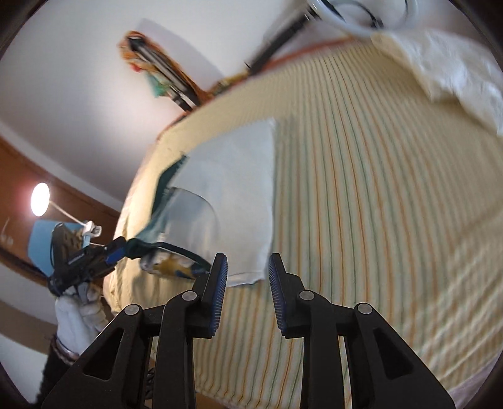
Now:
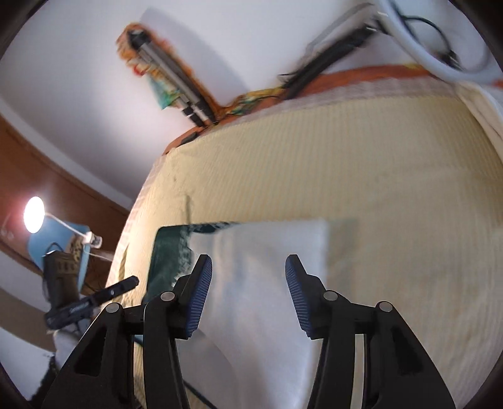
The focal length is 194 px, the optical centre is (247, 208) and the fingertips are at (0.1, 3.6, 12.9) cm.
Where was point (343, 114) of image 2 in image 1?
[289, 75]
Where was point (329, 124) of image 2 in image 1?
[279, 81]
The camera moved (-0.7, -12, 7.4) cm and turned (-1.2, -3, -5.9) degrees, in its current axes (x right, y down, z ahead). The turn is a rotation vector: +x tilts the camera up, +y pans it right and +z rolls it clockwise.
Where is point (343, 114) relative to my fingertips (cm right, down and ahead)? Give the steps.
Match in image 1: (289, 75)
Lens distortion: too large to triangulate
Estimated depth ≈ 19.9 cm
Right of the camera ≈ 11.9 cm
Down from the camera ≈ -11.7 cm
Offset = (right, down, depth) − fingertips = (11.9, -11.7, 19.9) − (0.1, 3.6, 12.9) = (11.8, -15.3, 7.0) cm
Between the fingers? no
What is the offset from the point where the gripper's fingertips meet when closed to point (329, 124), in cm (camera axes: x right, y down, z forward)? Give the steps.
Match in image 1: (279, 81)
Lens distortion: too large to triangulate
Estimated depth ≈ 20.3 cm
Right of the camera ≈ 9.9 cm
Down from the camera ≈ -10.1 cm
Offset = (right, down, depth) − fingertips = (9.9, -10.1, 20.3) − (0.1, 3.6, 12.9) = (9.8, -13.7, 7.4) cm
Between the fingers? no
